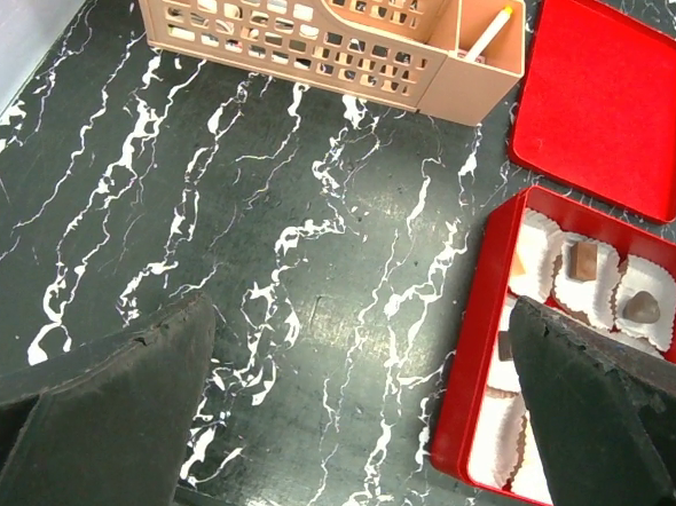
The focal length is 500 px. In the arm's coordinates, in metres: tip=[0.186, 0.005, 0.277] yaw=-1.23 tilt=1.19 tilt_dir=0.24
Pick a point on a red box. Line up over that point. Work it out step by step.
Red box: at (578, 219)
Going straight down, the gripper lands at: (283, 366)
Offset right in the picture ≈ 0.258 m
Offset up in the picture ≈ 0.133 m
Picture right, in the arm's axes = (cos(yaw), sin(yaw)) = (cos(-1.23), sin(-1.23)) = (0.334, -0.942)
Picture up, in the arm's axes = (-sin(yaw), cos(yaw)) = (0.942, 0.334)
Move = offset right × picture right + offset up × picture up = 0.258 × (0.334, -0.942) + 0.133 × (0.942, 0.334) = (0.211, -0.199) m
New position = tip + move = (0.186, 0.005) + (0.211, -0.199) = (0.397, -0.194) m
Distance to move = √(0.211² + (-0.199)²) = 0.290 m
Lined up already (within 0.02 m)? 0.290 ≥ 0.02, so no
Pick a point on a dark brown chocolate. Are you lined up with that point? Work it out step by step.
Dark brown chocolate: at (581, 271)
Going straight down, the gripper lands at: (283, 366)
Offset right in the picture ≈ 0.271 m
Offset up in the picture ≈ 0.089 m
Picture right, in the arm's axes = (cos(yaw), sin(yaw)) = (cos(-1.23), sin(-1.23)) = (0.334, -0.942)
Picture up, in the arm's axes = (-sin(yaw), cos(yaw)) = (0.942, 0.334)
Move = offset right × picture right + offset up × picture up = 0.271 × (0.334, -0.942) + 0.089 × (0.942, 0.334) = (0.174, -0.226) m
New position = tip + move = (0.186, 0.005) + (0.174, -0.226) = (0.360, -0.221) m
Distance to move = √(0.174² + (-0.226)²) = 0.285 m
Lined up (within 0.02 m)? 0.285 ≥ 0.02, so no
